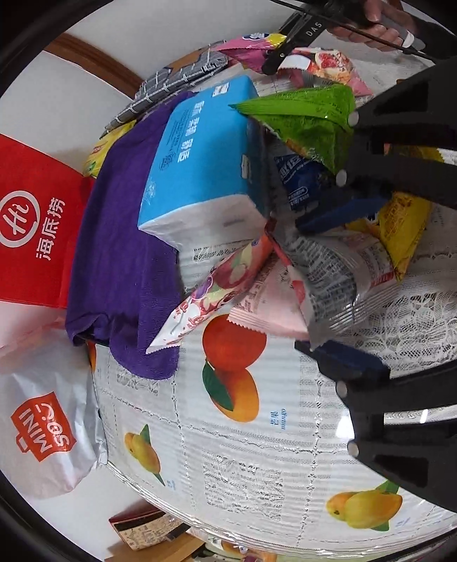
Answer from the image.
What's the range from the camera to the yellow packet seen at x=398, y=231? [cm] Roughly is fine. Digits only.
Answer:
8
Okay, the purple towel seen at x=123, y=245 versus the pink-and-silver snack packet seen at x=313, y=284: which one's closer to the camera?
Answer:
pink-and-silver snack packet
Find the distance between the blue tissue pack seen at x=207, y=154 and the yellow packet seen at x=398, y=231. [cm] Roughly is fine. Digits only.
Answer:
11
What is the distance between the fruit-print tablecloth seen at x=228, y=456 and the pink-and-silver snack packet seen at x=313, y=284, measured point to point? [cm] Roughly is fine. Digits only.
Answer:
15
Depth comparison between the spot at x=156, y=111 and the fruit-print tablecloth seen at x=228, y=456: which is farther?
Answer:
spot at x=156, y=111
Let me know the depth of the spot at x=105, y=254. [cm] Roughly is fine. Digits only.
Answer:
25
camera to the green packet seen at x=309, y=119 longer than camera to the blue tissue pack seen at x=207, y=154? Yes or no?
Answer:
No
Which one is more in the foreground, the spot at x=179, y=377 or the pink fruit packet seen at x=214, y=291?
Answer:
pink fruit packet seen at x=214, y=291
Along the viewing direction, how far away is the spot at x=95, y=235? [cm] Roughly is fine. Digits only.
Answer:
27
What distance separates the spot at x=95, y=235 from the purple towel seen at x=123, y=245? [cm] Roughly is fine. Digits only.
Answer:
10
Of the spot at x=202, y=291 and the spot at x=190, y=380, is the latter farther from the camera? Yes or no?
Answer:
Yes
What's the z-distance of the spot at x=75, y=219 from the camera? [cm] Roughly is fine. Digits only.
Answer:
25
